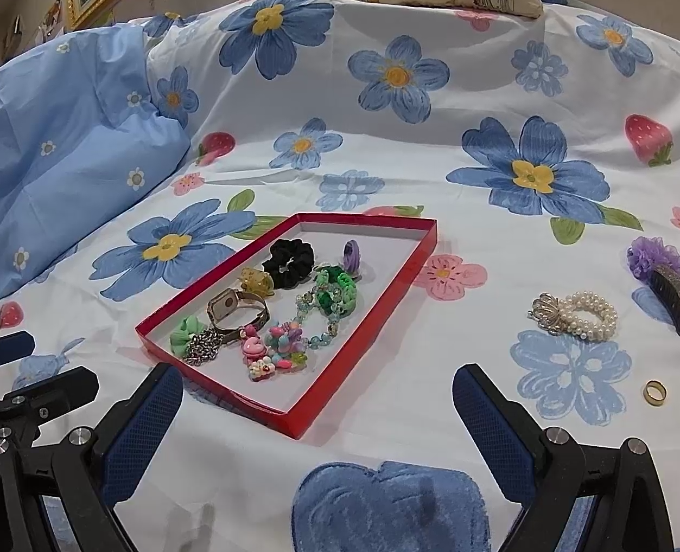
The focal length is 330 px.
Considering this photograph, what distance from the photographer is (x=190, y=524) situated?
131 mm

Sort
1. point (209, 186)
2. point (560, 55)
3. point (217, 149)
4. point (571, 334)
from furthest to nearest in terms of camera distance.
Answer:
point (217, 149) → point (209, 186) → point (560, 55) → point (571, 334)

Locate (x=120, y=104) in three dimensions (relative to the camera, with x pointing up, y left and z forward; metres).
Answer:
(0.470, 0.592, 0.679)

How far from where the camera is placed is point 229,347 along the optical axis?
0.953ft

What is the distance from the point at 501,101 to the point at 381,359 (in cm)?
51.4

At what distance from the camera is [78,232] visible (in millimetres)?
527

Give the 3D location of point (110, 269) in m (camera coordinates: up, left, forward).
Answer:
(0.009, 0.367, 0.447)

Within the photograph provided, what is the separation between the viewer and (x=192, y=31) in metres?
0.616

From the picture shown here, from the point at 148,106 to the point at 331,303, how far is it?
82.7 centimetres

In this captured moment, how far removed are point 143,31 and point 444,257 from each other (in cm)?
106.4

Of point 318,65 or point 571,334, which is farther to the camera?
point 318,65

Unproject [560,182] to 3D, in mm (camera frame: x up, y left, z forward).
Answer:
(151, -369, 451)

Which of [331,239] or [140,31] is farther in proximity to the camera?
[140,31]

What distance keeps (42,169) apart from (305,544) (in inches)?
35.25

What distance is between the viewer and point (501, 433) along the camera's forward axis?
76mm

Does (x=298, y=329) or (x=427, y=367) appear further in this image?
(x=298, y=329)

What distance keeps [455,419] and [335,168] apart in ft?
1.577

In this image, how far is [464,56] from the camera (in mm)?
476

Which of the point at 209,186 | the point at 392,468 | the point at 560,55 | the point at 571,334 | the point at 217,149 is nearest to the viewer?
the point at 392,468

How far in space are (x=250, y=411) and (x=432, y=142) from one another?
21.00 inches

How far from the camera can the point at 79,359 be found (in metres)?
0.226

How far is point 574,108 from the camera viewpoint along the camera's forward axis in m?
0.439

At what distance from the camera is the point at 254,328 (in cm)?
28.9
